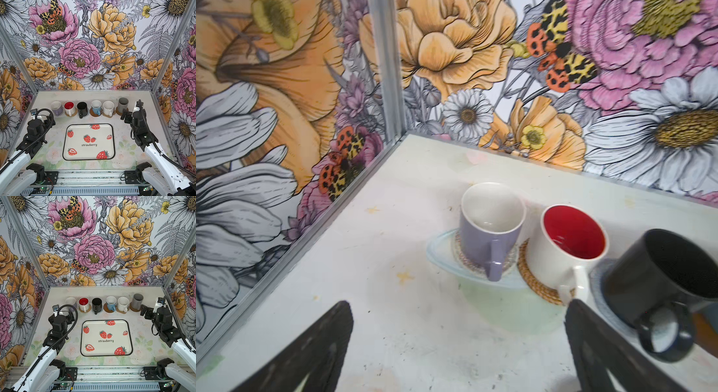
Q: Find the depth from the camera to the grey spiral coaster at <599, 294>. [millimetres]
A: 315mm
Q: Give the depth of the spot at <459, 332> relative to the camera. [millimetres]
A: 276mm
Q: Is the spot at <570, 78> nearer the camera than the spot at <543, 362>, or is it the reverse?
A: the spot at <543, 362>
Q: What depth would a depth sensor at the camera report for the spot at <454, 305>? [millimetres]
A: 295mm
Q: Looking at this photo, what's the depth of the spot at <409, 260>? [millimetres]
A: 334mm
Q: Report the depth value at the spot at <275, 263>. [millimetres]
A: 363mm
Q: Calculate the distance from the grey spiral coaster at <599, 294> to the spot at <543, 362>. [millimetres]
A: 126mm
